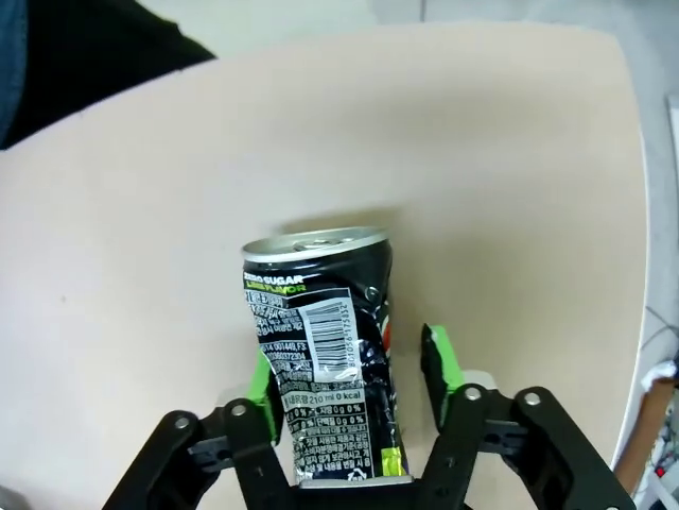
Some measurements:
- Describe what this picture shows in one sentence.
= A dented black drink can is on a pale table between the open black-and-green jaws of a gripper.
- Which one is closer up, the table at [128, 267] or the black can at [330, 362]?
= black can
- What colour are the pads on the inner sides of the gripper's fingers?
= Bright green
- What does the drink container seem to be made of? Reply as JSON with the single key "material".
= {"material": "metal"}
